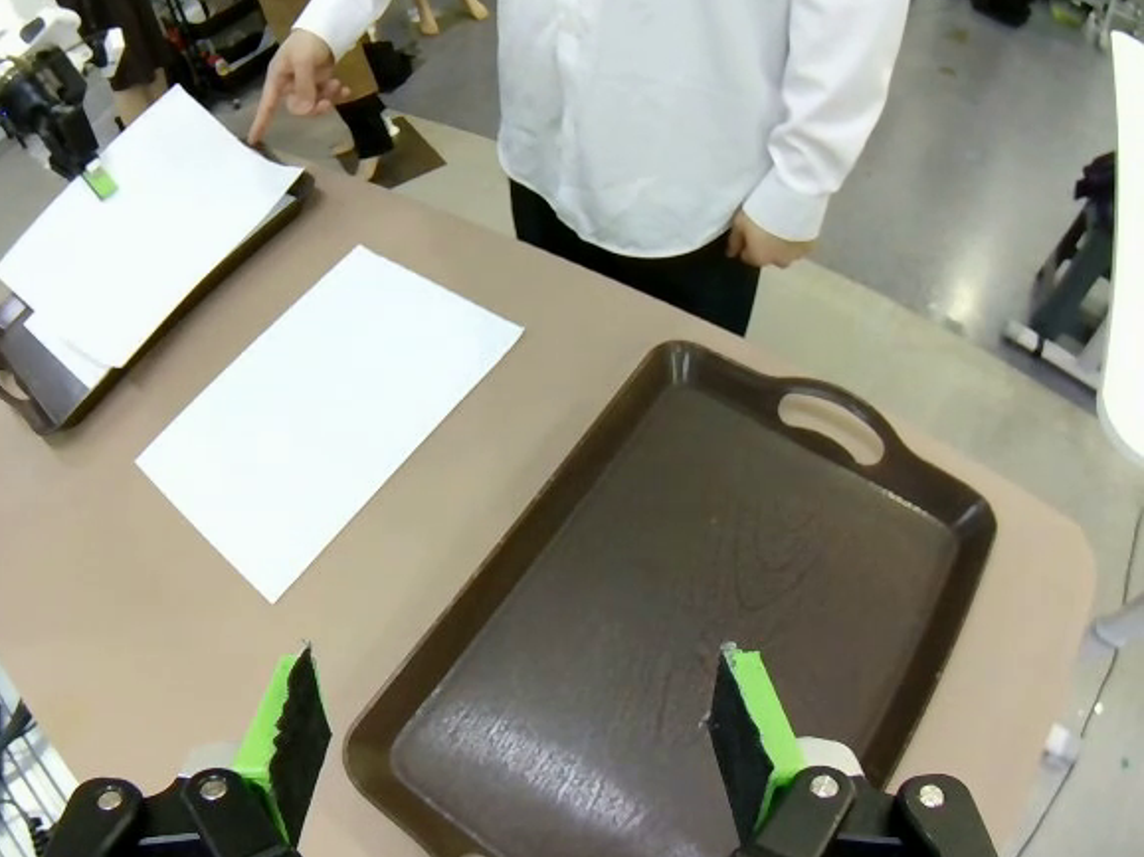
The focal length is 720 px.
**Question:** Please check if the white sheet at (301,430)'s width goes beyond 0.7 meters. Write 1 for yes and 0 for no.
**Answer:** 0

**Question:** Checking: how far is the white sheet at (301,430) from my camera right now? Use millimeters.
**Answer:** Approx. 608 millimeters

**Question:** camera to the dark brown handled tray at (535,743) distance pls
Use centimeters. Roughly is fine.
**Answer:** Approx. 43 centimeters

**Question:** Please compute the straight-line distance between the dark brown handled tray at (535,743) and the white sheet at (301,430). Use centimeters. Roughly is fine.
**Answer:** Approx. 33 centimeters

